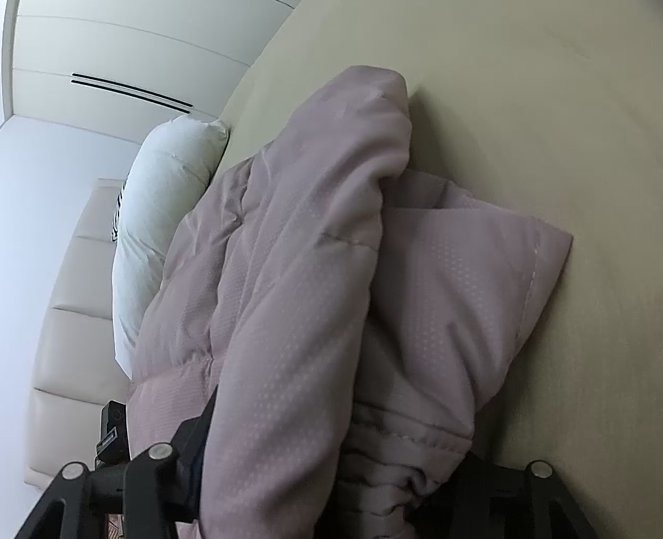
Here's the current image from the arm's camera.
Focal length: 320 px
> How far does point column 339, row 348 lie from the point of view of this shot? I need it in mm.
about 64 millimeters
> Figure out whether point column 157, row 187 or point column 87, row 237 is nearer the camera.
point column 157, row 187
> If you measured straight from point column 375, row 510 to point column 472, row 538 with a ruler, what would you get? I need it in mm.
about 24 millimeters
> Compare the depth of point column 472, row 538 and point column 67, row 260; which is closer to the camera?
point column 472, row 538
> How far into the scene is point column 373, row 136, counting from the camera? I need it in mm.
about 91 millimeters
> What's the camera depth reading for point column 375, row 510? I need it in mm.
about 56 millimeters
